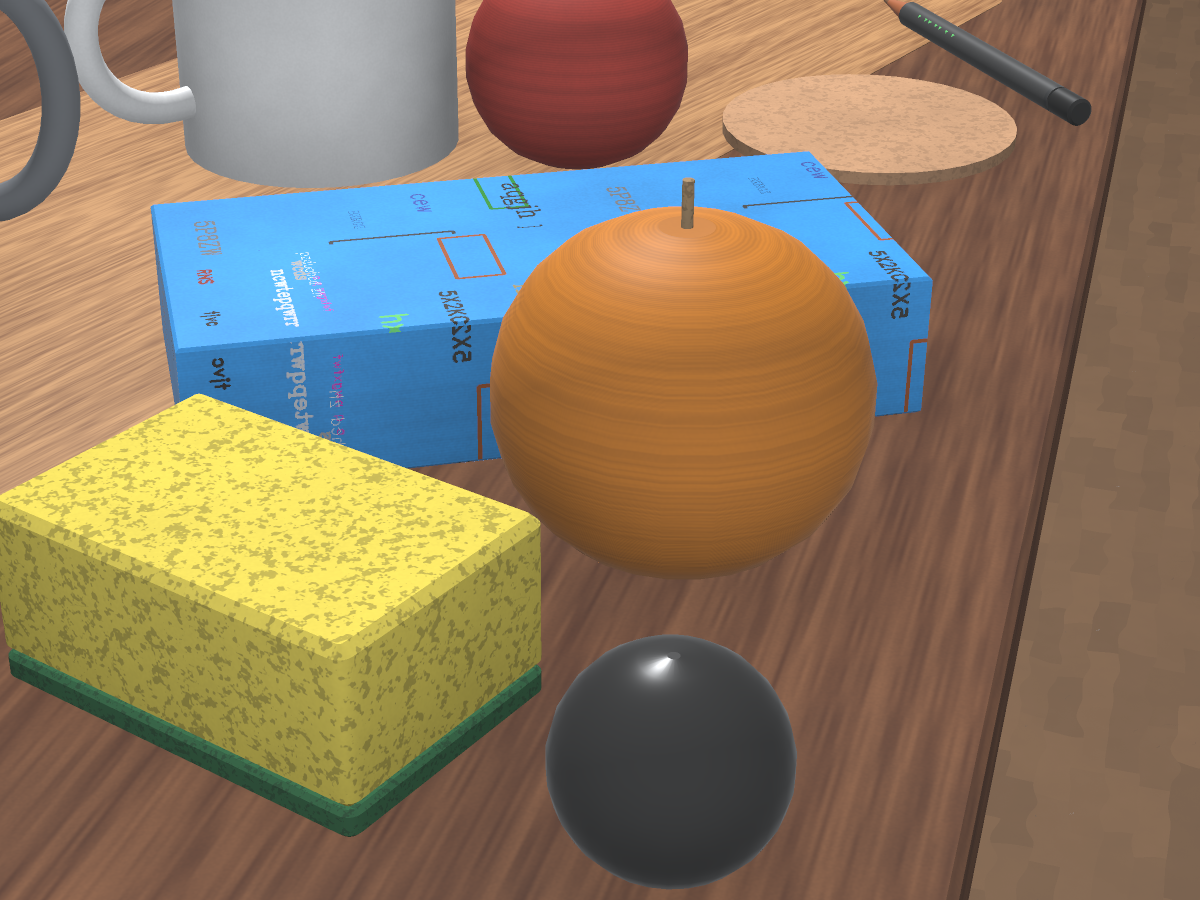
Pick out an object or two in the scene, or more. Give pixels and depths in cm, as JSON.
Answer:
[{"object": "ball", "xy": [671, 761], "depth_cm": 33.9}, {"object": "sponge", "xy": [273, 606], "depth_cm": 36.7}]

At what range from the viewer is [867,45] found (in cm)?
78.3

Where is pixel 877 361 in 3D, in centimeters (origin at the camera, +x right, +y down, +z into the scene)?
(6.7, -2.1, 51.1)

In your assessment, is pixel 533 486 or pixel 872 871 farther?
pixel 533 486

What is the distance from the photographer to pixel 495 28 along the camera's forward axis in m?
0.637

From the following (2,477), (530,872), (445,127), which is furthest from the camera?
(445,127)

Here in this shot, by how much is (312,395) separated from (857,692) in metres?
0.144

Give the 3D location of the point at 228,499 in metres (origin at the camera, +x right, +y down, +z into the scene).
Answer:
(-0.070, 0.009, 0.400)

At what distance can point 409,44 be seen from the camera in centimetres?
64.4

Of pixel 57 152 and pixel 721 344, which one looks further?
pixel 57 152

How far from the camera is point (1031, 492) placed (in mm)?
487

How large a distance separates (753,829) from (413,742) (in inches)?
2.71

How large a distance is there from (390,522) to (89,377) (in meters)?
0.171

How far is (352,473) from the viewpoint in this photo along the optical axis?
41.0 cm

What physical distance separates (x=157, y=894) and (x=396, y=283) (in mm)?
181

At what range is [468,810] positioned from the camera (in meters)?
0.382

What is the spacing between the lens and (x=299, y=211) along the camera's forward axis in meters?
0.537

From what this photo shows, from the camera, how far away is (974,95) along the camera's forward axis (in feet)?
2.367
